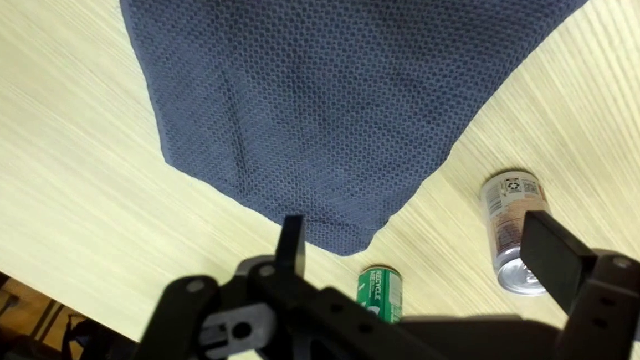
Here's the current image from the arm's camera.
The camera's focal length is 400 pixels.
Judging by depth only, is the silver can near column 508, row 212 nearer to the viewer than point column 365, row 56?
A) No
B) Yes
A
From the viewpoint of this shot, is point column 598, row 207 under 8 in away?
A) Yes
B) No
B
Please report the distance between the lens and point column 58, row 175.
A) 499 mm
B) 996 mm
A
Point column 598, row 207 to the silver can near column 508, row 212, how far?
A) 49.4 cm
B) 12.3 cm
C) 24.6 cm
B
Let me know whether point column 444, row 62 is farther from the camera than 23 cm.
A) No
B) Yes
B
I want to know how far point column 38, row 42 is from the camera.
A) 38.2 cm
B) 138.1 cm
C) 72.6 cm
A
